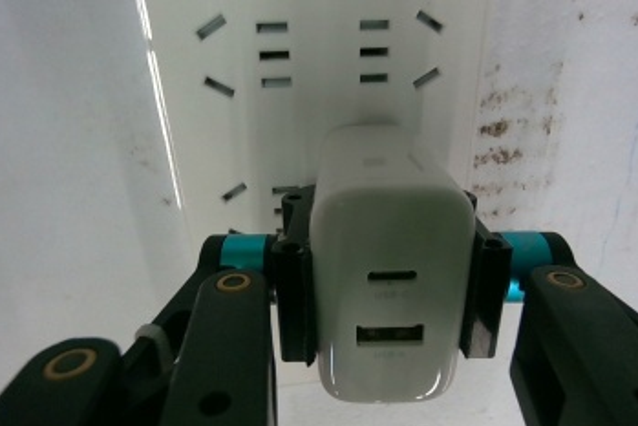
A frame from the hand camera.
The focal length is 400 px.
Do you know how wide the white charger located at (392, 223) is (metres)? 0.031
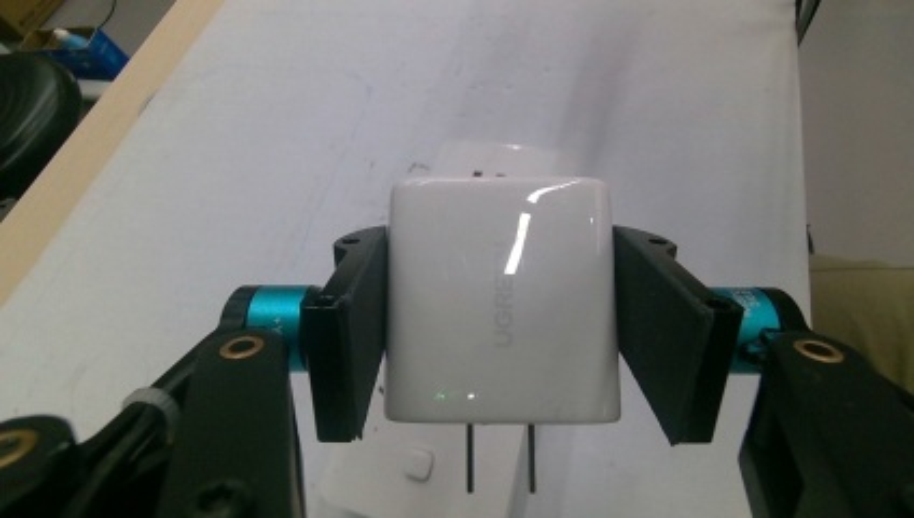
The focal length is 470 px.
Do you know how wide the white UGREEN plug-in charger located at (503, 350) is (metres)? 0.045
